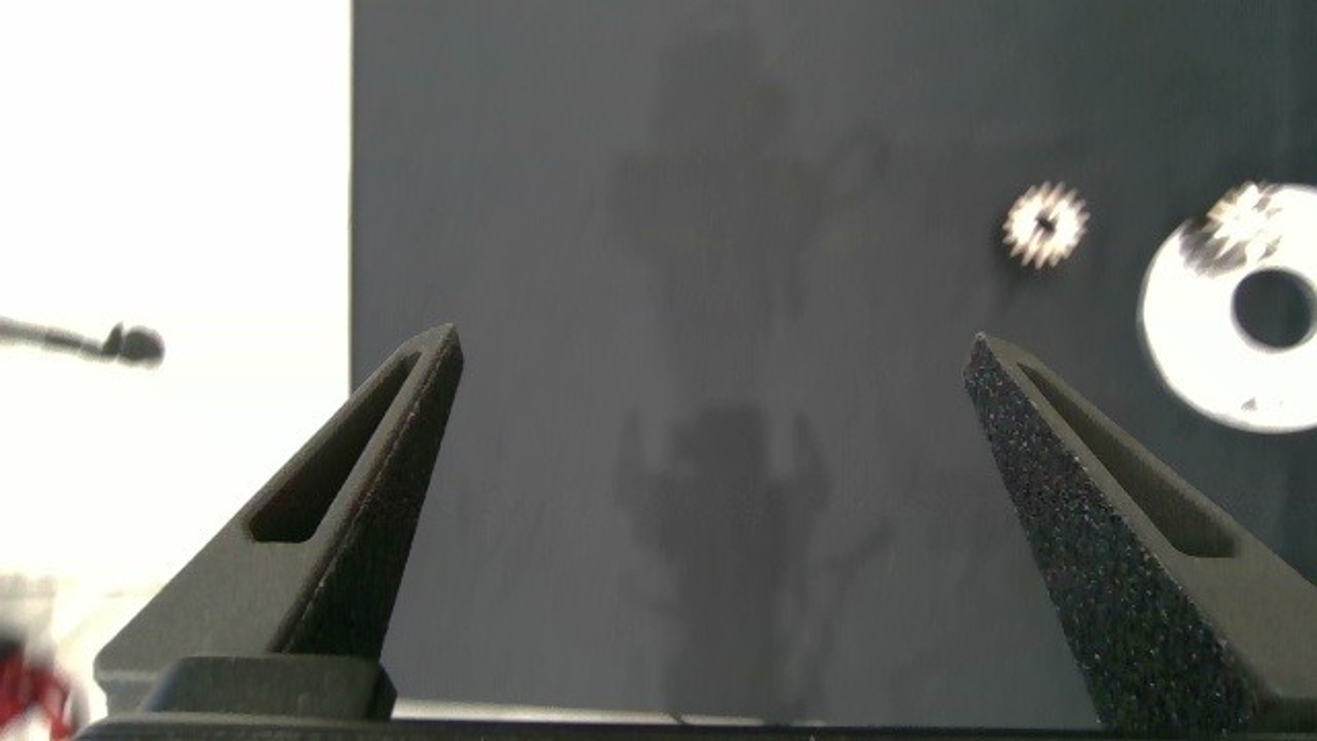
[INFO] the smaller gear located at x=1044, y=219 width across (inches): 1.9
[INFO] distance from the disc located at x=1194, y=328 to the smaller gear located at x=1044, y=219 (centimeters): 11.2
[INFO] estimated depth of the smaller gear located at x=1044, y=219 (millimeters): 388
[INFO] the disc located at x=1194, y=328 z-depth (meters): 0.392
